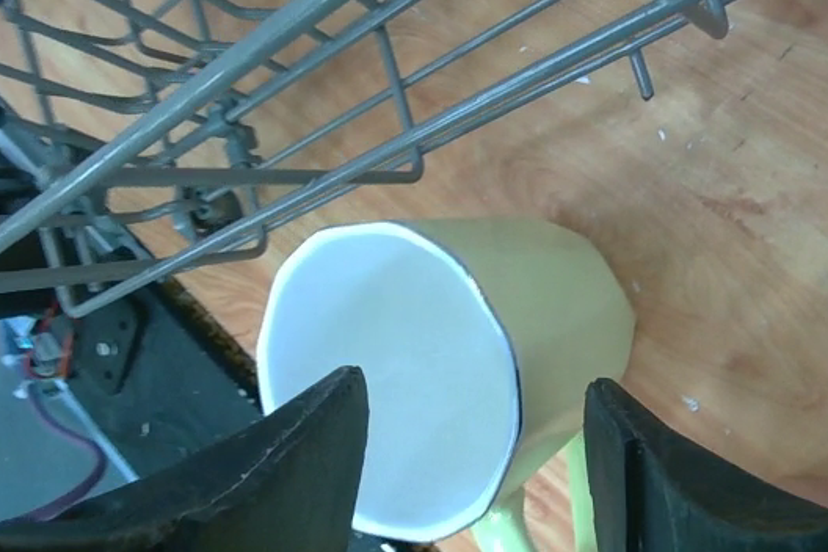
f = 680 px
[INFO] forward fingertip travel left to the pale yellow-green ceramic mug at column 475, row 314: 1.3 cm.
